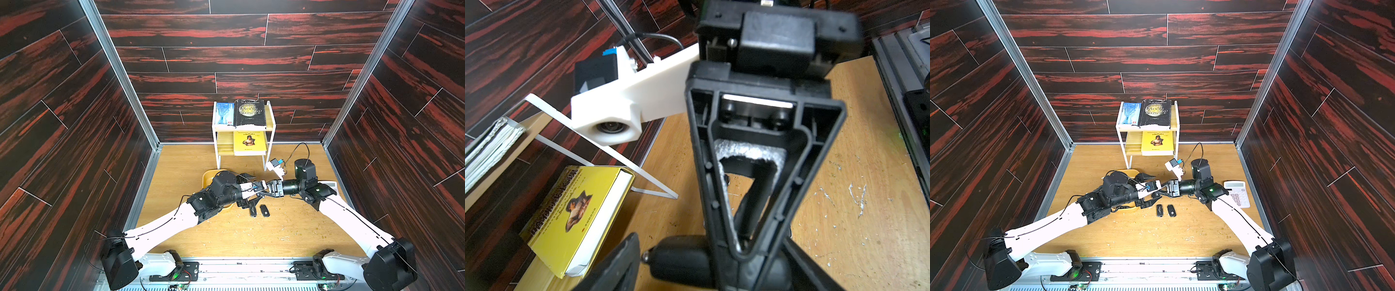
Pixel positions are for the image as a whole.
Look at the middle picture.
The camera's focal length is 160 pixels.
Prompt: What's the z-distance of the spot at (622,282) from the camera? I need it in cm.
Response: 8 centimetres

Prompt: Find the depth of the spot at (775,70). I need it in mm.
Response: 71 millimetres

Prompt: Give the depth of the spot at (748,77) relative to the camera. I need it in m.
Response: 0.07 metres

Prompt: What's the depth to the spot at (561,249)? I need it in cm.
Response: 26 centimetres

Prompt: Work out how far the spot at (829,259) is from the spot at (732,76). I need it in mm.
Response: 327 millimetres

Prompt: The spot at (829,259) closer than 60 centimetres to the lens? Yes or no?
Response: Yes

